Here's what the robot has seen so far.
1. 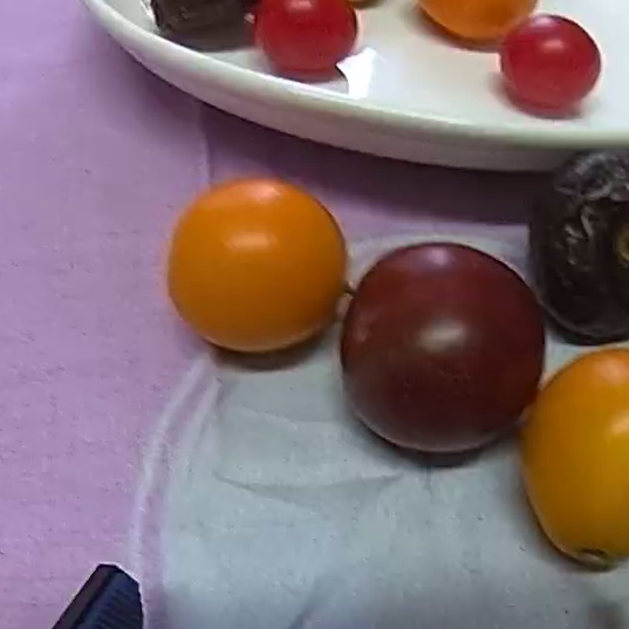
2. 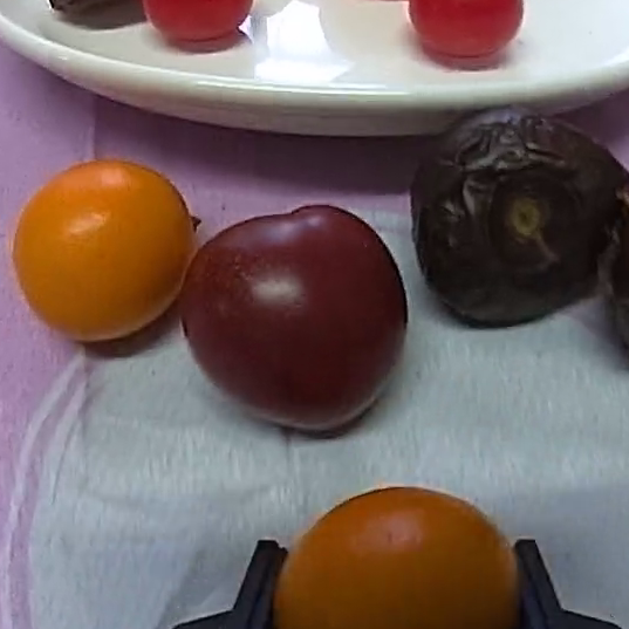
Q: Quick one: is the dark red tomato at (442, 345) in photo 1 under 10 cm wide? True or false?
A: true
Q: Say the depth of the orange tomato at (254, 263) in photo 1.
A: Maybe 13.9 cm.
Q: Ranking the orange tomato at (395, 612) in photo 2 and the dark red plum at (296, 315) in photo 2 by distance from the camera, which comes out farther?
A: That's the dark red plum.
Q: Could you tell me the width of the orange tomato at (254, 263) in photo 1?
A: Just about 3.8 cm.
